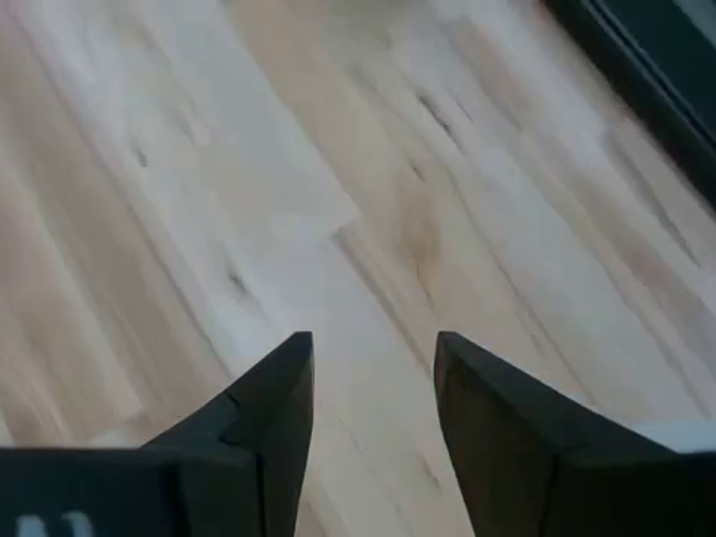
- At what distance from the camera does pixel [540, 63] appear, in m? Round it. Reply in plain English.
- Measured from the camera, pixel [540, 63] is 0.34 meters away.
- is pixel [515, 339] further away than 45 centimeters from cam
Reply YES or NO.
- NO
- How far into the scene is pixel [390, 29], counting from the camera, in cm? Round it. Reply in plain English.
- The depth of pixel [390, 29] is 31 centimeters.
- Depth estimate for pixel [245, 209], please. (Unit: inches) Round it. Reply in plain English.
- Looking through the camera, pixel [245, 209] is about 9 inches away.
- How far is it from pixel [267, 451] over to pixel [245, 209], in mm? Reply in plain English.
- As the crow flies, pixel [267, 451] to pixel [245, 209] is 185 millimeters.
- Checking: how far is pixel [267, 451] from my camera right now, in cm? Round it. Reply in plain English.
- The camera is separated from pixel [267, 451] by 6 centimeters.
